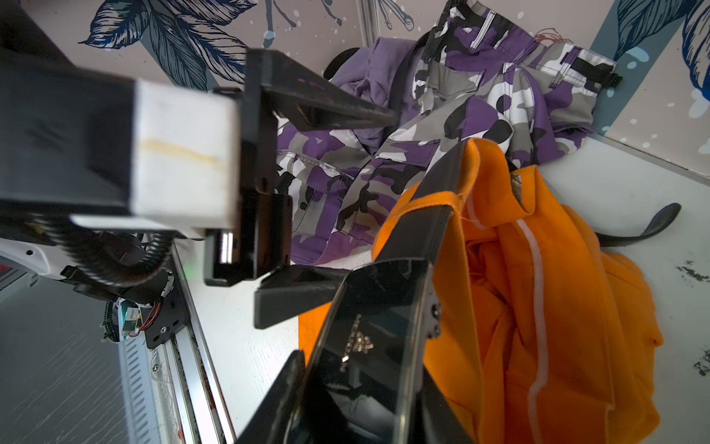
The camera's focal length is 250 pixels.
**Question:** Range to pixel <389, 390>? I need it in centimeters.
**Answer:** about 6.4 centimeters

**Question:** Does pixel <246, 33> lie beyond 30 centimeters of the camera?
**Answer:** yes

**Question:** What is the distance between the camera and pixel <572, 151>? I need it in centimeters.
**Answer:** about 41.6 centimeters

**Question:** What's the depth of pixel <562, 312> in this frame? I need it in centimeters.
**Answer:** about 21.9 centimeters

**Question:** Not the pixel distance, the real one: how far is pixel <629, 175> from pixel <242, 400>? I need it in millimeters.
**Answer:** about 661 millimeters

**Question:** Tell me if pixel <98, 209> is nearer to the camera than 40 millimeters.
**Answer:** no

